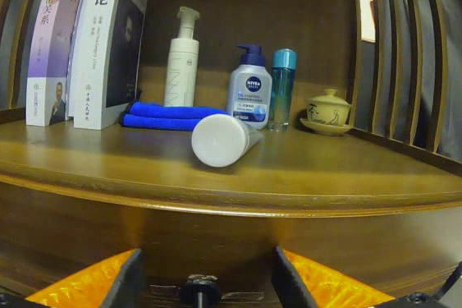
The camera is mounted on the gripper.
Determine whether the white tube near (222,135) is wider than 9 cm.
no

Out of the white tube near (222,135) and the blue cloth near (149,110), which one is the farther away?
the blue cloth

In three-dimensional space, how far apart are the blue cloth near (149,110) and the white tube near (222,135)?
16.5 cm

